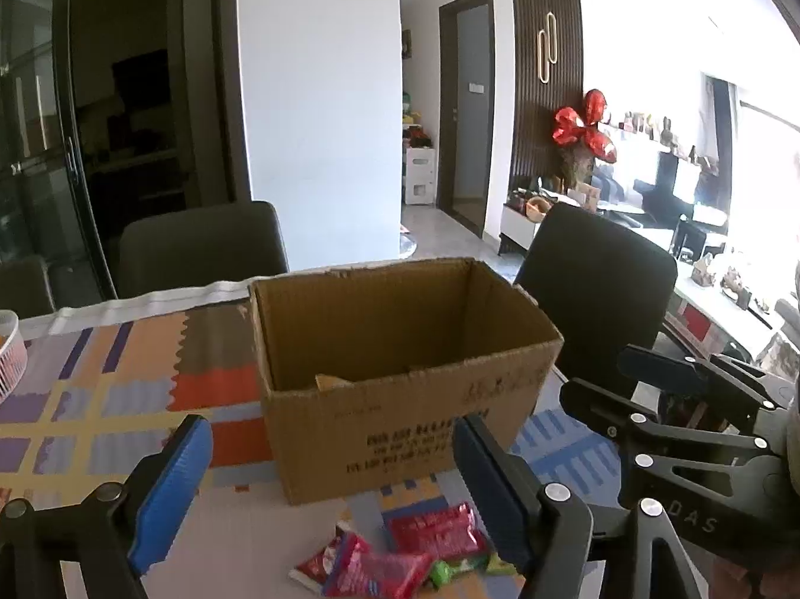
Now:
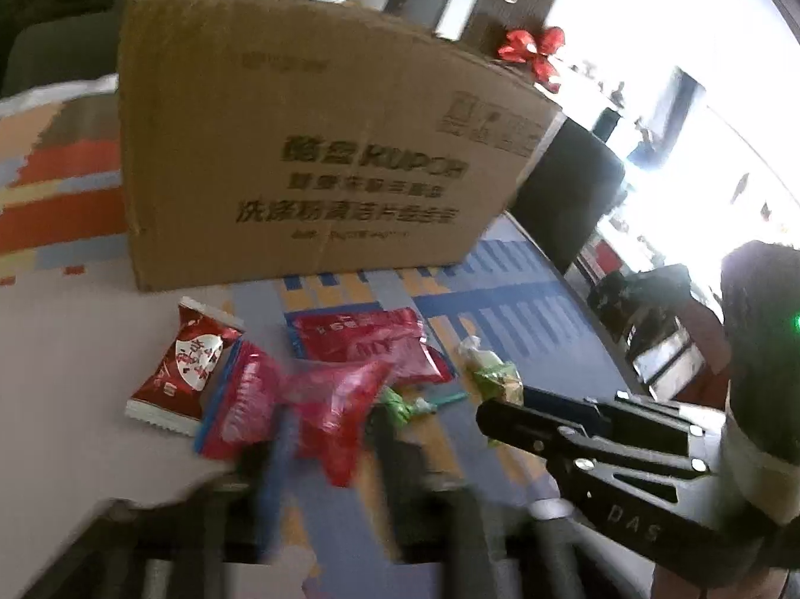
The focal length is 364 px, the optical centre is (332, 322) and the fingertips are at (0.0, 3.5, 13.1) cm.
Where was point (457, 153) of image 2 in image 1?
[481, 406]
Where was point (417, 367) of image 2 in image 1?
[462, 545]
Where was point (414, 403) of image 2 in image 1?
[458, 566]
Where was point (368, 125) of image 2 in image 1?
[414, 418]
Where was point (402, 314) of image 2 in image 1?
[458, 510]
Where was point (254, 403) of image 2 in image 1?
[357, 576]
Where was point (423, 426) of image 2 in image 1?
[465, 579]
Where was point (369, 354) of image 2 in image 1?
[431, 542]
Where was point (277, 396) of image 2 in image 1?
[370, 574]
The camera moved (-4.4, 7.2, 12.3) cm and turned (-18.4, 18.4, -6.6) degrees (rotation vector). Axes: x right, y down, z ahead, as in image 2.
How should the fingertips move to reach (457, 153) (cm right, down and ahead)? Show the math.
Match in image 1: (481, 406)
Lens distortion: too large to triangulate
Depth by eye ≈ 16.7 cm
Right of the camera ≈ 6.6 cm
Down from the camera ≈ -8.8 cm
Offset = (right, down, depth) - fingertips = (6.6, -8.8, 16.7) - (0.0, 3.5, 13.1) = (6.6, -12.3, 3.6) cm
If I closed now, would that point be between the fingertips? no
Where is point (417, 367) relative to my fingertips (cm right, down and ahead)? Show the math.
Match in image 1: (462, 545)
Lens distortion: too large to triangulate
Depth by eye ≈ 18.1 cm
Right of the camera ≈ 4.4 cm
Down from the camera ≈ 2.3 cm
Offset = (right, down, depth) - fingertips = (4.4, 2.3, 18.1) - (0.0, 3.5, 13.1) = (4.4, -1.2, 5.0) cm
If I closed now, would that point be between the fingertips? no
